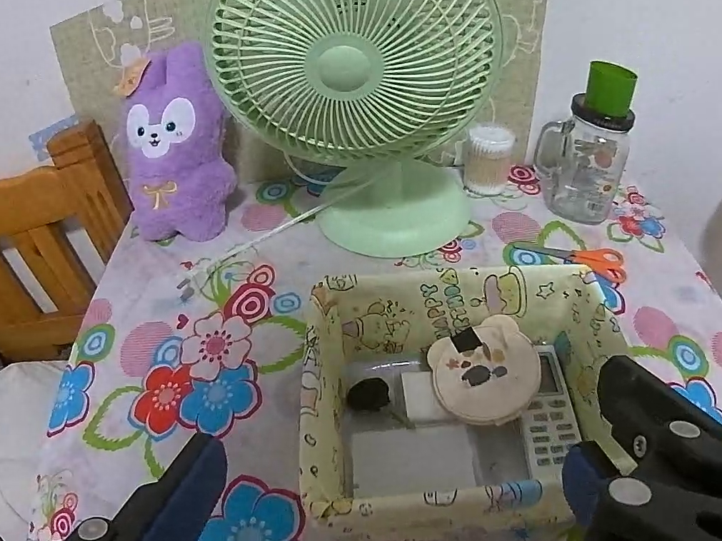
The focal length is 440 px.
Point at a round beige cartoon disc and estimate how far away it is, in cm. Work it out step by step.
Position in the image: (487, 382)
Edge pixels: (437, 396), (535, 352)
Apparent size = sqrt((535 - 437)^2 + (396 - 352)^2) = 107 px
Physical size ≈ 7.2 cm
Distance from the camera = focal length * physical size / apparent size = 440 * 7.2 / 107 = 29.6 cm
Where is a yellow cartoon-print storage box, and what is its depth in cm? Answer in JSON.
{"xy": [388, 315], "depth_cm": 30.3}
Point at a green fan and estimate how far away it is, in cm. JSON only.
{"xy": [356, 31], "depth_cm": 23.2}
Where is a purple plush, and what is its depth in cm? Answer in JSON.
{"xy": [181, 183], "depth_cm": 41.5}
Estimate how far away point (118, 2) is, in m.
0.322
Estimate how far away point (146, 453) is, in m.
0.301
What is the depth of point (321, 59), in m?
0.247
